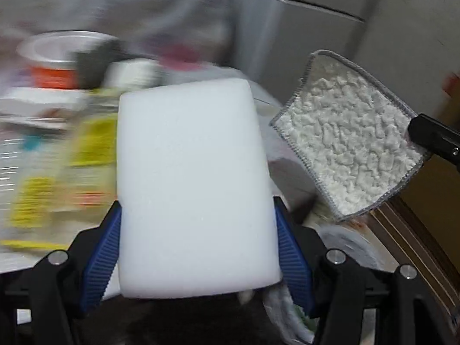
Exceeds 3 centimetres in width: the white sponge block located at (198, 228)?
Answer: Yes.
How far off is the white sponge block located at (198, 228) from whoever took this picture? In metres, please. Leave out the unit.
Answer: 0.099
